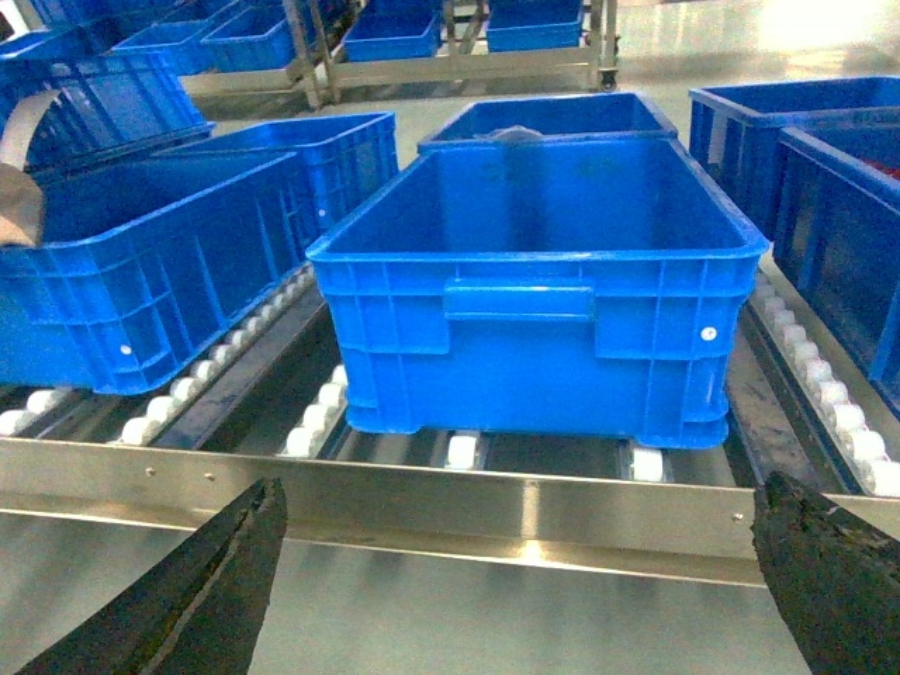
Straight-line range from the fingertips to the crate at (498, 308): 0.293 m.
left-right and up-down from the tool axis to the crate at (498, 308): Right 0.011 m and down 0.101 m.
